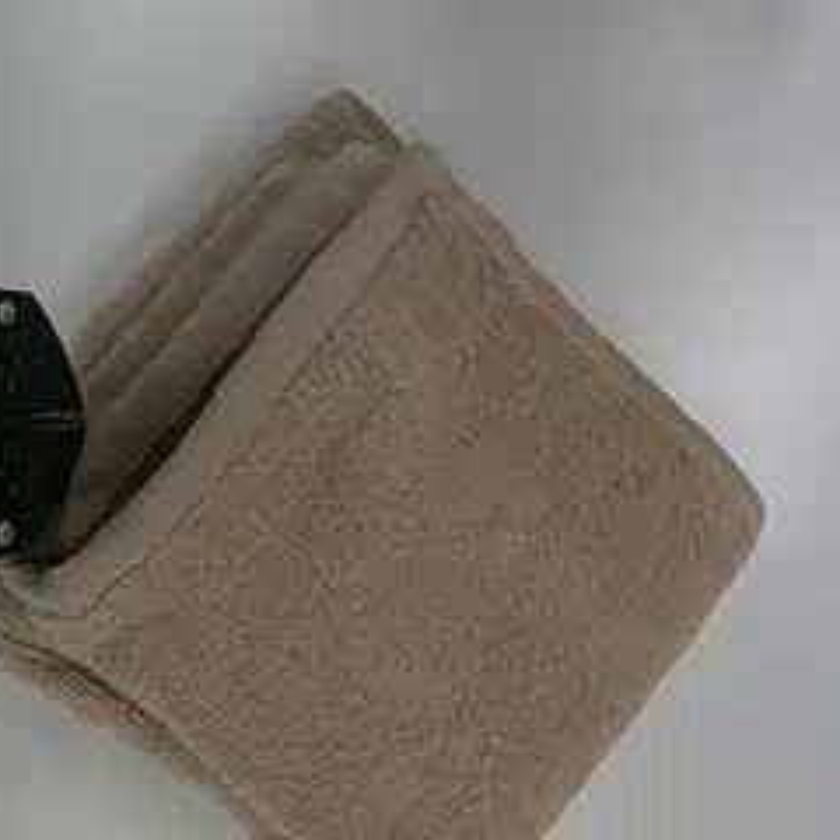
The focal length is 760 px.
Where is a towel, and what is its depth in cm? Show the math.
Pixel: (425, 509)
Opposite edges: (96, 317), (630, 718)
Size in pixels = √((630 - 96)² + (718 - 317)²) = 668 px
Physical size ≈ 22.7 cm
Distance = focal length × physical size / size in pixels = 760 × 22.7 / 668 = 25.8 cm
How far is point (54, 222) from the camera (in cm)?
23.7
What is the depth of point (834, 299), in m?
0.319
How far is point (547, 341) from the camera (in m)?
0.252
